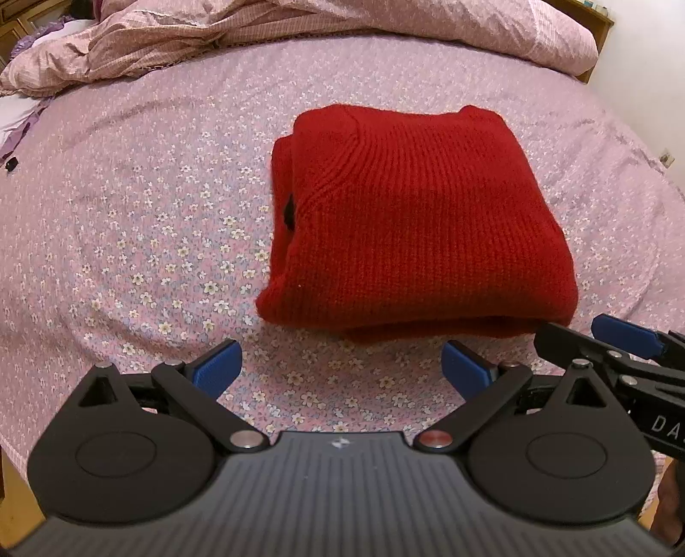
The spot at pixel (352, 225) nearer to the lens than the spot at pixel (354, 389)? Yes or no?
yes

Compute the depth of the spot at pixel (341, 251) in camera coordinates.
0.174 m

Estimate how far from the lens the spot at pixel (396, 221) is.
0.180 m

